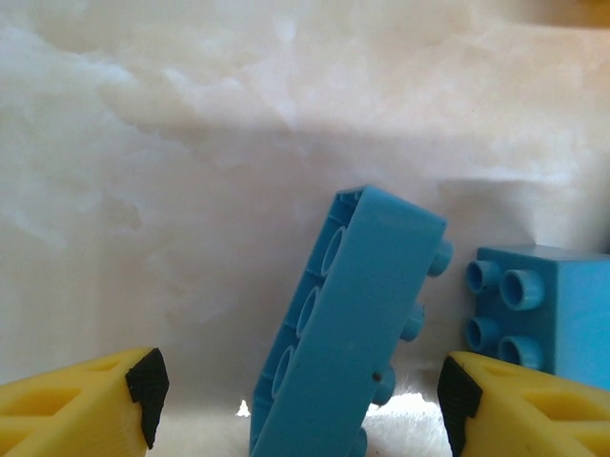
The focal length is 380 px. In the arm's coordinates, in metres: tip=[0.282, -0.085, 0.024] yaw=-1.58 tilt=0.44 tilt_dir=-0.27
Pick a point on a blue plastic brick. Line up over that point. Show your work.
Blue plastic brick: pixel (377, 247)
Where the gripper would land: (301, 368)
Offset right in the picture: about 0.013 m
Offset up in the picture: about 0.031 m
Picture right, in the arm's axes = (cos(yaw), sin(yaw)) = (cos(-1.58), sin(-1.58)) = (-0.009, -1.000)
Picture up, in the arm's axes = (-sin(yaw), cos(yaw)) = (1.000, -0.009)
Move = offset right * picture right + offset up * picture up = 0.013 * (-0.009, -1.000) + 0.031 * (1.000, -0.009) = (0.031, -0.013) m
Target = tip + move = (0.282, -0.085) + (0.031, -0.013) = (0.313, -0.098) m
Length of the move = sqrt(0.031^2 + (-0.013)^2) = 0.034 m
Lined up before the move (within 0.02 m)? 0.034 >= 0.02, so no
